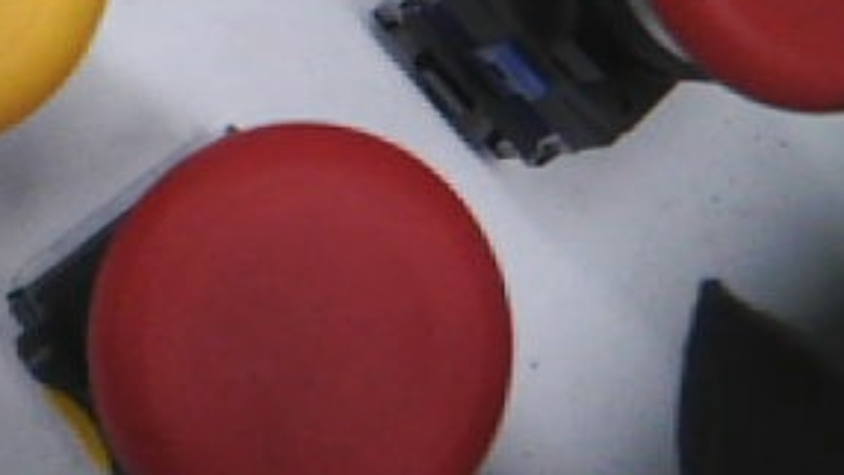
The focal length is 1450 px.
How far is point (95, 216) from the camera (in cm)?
20.0
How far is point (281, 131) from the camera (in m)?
0.132
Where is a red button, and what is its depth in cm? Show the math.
Pixel: (299, 302)
Edges: (90, 343), (509, 343)
Span in the image = 509 - 90 = 419 px
Physical span ≈ 3.8 cm
Depth = focal length × physical span / span in the image = 1450 × 3.8 / 419 = 13.2 cm
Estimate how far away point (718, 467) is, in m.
0.114
